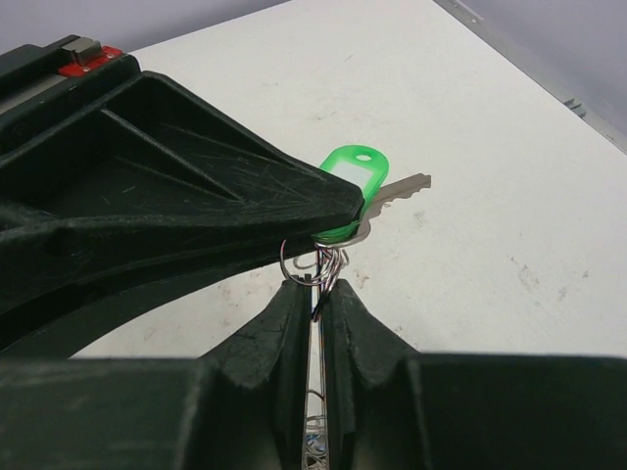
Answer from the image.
From where the picture was taken, pixel x=578, y=242 is about 17 inches away.
Of pixel x=183, y=207 and pixel x=329, y=116, the lower depth value goes to pixel x=183, y=207.
In this photo, of pixel x=2, y=310 and pixel x=424, y=126, the one closer to the camera is pixel x=2, y=310.
Pixel x=424, y=126 and pixel x=2, y=310 are 20 inches apart.
Comparing how far pixel x=501, y=67 and pixel x=121, y=239 are from the camera, the farther is pixel x=501, y=67.
The distance separating pixel x=578, y=242 and pixel x=501, y=67 is roughly 11 inches.
